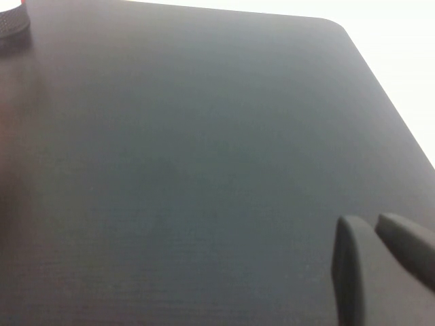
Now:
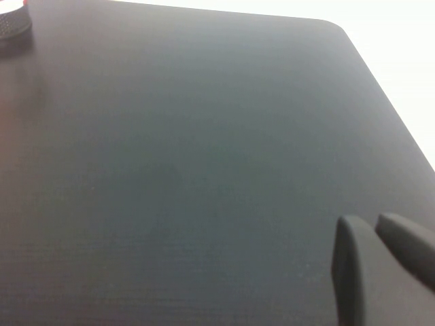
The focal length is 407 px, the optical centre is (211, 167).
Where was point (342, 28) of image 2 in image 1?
[342, 27]
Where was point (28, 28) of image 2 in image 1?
[26, 26]
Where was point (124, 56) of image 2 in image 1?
[123, 55]
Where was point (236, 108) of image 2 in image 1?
[235, 107]
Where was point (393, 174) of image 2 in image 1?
[394, 173]
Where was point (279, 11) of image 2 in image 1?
[279, 8]
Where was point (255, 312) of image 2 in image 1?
[255, 313]
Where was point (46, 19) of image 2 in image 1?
[44, 17]
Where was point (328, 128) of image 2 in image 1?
[328, 126]
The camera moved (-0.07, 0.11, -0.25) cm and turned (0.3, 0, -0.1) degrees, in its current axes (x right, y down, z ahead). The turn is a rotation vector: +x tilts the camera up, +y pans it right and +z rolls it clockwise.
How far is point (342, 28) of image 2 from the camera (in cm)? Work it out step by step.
Match in image 1: (342, 27)
Lens distortion: small
Without the rotation = (342, 27) rotated by (-0.3, 0, 0.1) degrees = (342, 30)
Shift in y = 30 - 28 = 2 px, too small to triangulate
Depth ≈ 58.6 cm
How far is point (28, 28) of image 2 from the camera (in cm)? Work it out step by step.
Match in image 1: (26, 26)
Lens distortion: small
Without the rotation = (26, 26) rotated by (-0.3, 0, 0.1) degrees = (27, 28)
Shift in x = 27 - 28 = -1 px, too small to triangulate
Depth ≈ 45.4 cm
